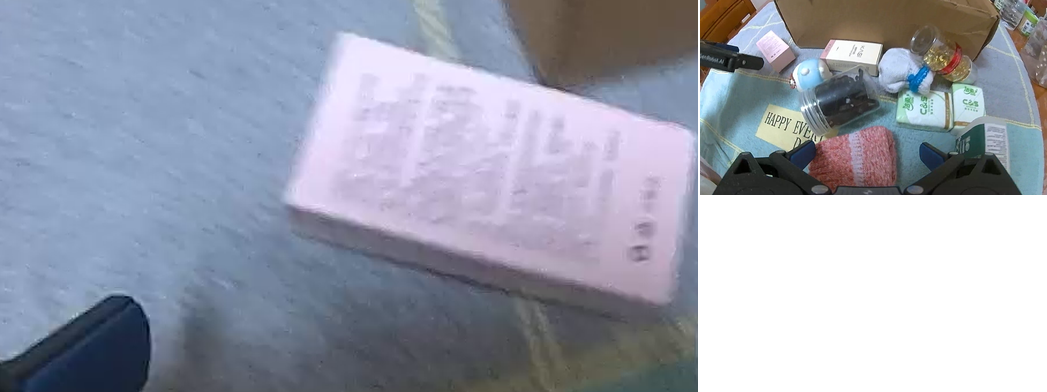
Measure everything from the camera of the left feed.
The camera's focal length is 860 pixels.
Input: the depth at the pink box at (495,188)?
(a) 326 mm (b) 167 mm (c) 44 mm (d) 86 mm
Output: b
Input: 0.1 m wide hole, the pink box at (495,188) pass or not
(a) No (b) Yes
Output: b
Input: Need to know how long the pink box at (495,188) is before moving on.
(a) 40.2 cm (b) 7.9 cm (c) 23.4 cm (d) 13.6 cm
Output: b
